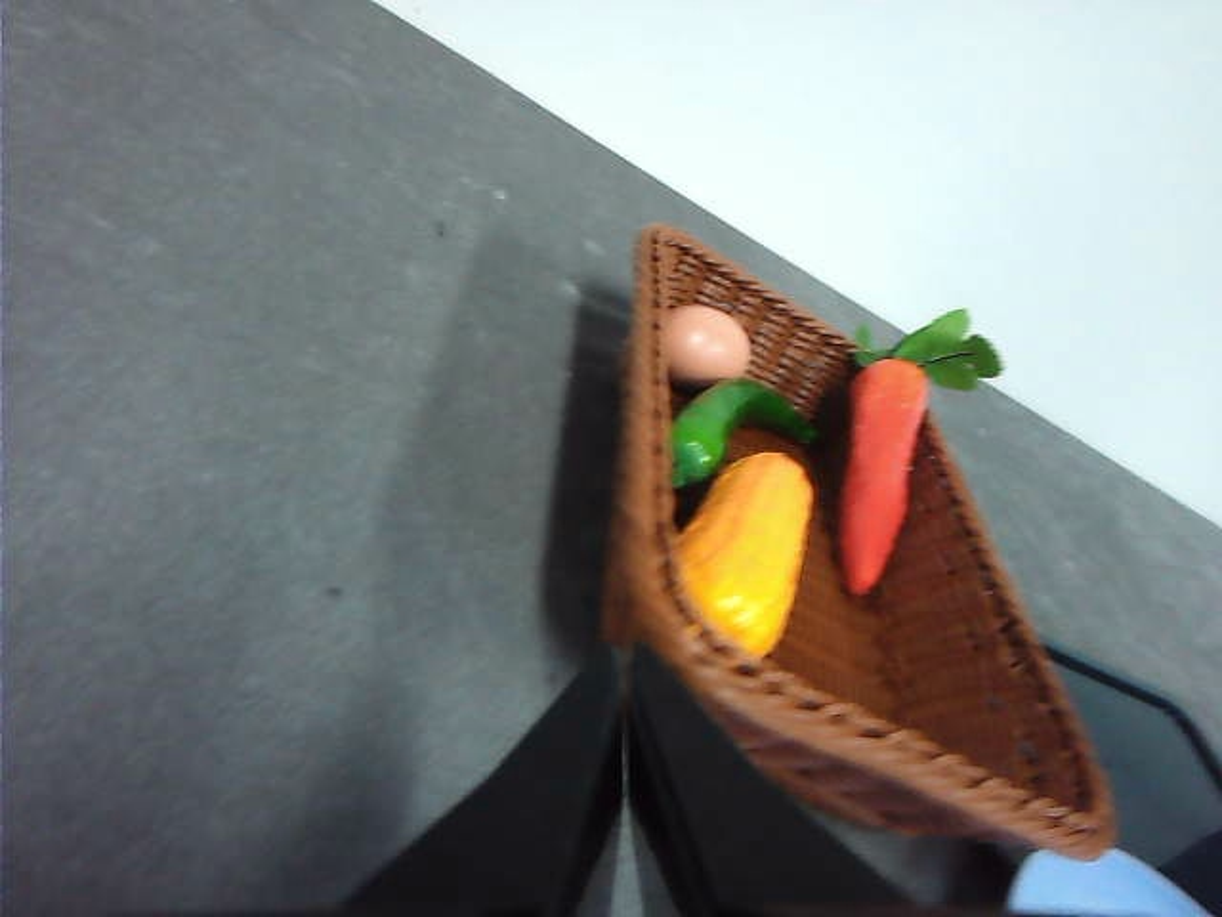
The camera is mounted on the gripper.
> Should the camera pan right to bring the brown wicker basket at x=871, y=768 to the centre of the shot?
yes
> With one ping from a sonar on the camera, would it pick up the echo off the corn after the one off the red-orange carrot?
no
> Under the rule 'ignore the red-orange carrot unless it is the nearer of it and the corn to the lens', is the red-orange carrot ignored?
yes
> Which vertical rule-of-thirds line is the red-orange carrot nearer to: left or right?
right
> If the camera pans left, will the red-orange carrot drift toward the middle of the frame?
no
